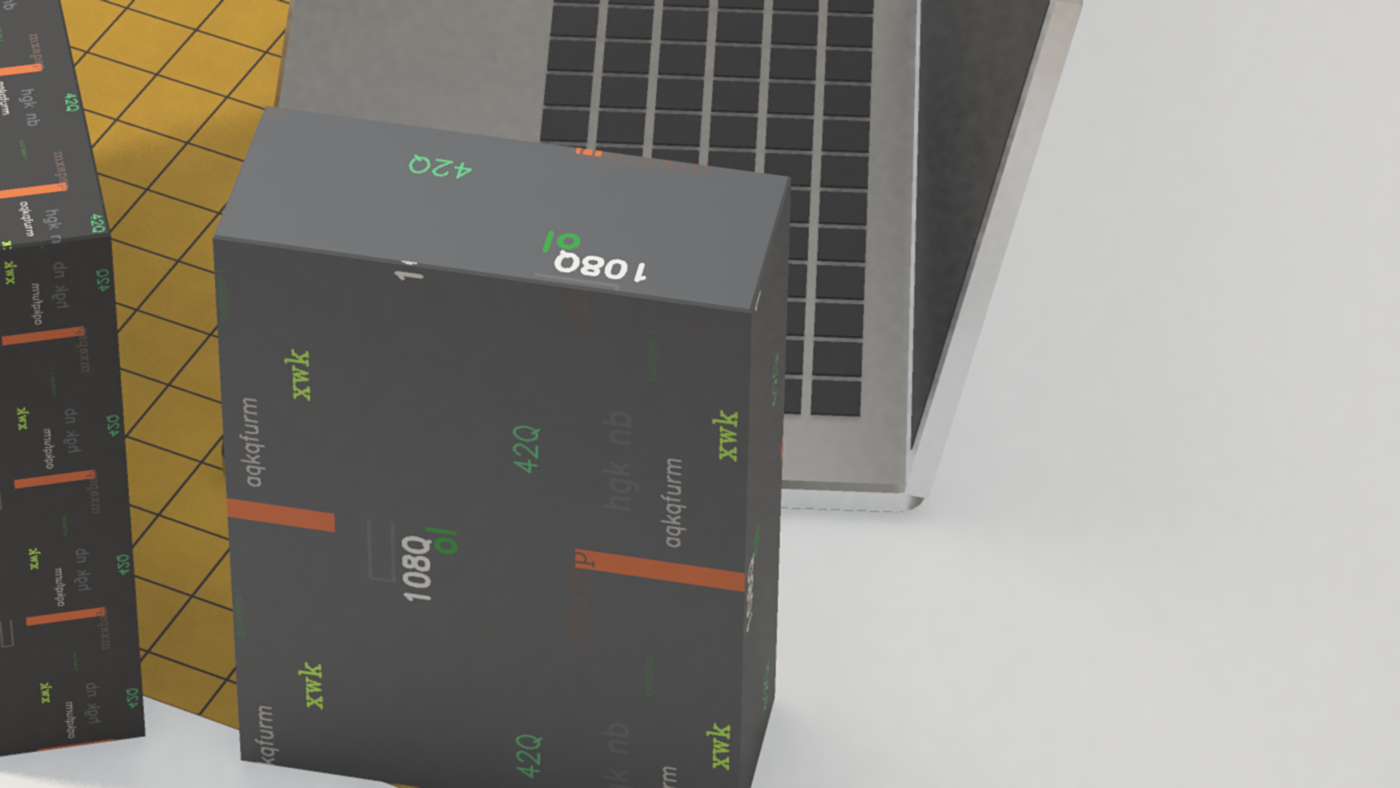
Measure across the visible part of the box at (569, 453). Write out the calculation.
Actual size ≈ 16.3 cm
Edge pixels: (224, 443), (781, 460)
Size in pixels = sqrt((781 - 224)^2 + (460 - 443)^2) = 557 px
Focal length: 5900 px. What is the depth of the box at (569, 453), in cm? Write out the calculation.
Distance = focal length * actual size / size in pixels = 5900 * 16.3 / 557 = 172.7 cm
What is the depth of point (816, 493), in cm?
186.4
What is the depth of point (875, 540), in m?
1.862
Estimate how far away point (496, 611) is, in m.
1.720
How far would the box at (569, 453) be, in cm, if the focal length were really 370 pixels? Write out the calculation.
Distance = focal length * actual size / size in pixels = 370 * 16.3 / 557 = 10.8 cm
